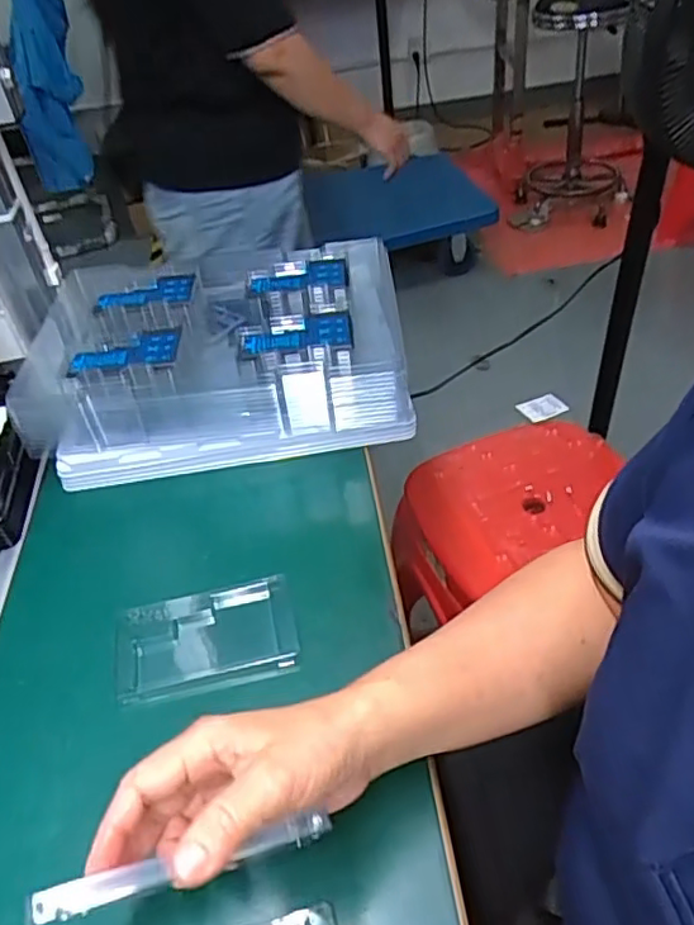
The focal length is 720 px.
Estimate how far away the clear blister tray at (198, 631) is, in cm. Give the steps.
Edge pixels: (116, 661), (294, 621)
Physical size ≈ 13.1 cm
Size in pixels = sqrt((294 - 116)^2 + (661 - 621)^2) = 182 px
Depth = focal length * physical size / size in pixels = 720 * 13.1 / 182 = 51.8 cm
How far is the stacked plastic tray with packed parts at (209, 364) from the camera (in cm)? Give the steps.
Edge pixels: (7, 403), (403, 341)
Physical size ≈ 39.1 cm
Size in pixels = sqrt((403 - 7)^2 + (403 - 341)^2) = 401 px
Depth = focal length * physical size / size in pixels = 720 * 39.1 / 401 = 70.2 cm
